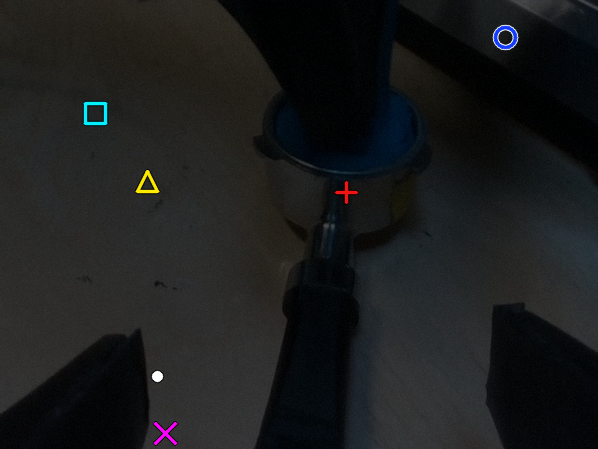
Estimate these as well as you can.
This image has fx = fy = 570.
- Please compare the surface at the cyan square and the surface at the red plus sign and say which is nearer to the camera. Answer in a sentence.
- Comparing how far the surface at the cyan square and the surface at the red plus sign are from the camera, the nearer is the surface at the red plus sign.
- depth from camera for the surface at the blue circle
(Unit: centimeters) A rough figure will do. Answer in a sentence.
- The camera's distance to the surface at the blue circle comes out to 25 cm.
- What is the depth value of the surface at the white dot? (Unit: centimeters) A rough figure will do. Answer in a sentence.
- In this image, the depth of the surface at the white dot is roughly 19 cm.
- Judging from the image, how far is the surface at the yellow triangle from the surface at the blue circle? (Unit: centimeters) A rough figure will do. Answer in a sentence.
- The distance of the surface at the yellow triangle from the surface at the blue circle is about 16 cm.
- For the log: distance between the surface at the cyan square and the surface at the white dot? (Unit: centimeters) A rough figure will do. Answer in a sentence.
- A string stretched from the surface at the cyan square to the surface at the white dot would measure 13 cm.
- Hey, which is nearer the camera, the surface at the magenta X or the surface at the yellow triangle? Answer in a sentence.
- Between the surface at the magenta X and the surface at the yellow triangle, the one that comes first in depth is the surface at the magenta X.
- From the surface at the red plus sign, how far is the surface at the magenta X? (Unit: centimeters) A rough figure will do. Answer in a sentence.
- In the real scene, the surface at the red plus sign and the surface at the magenta X are separated by 10 cm, point to point.
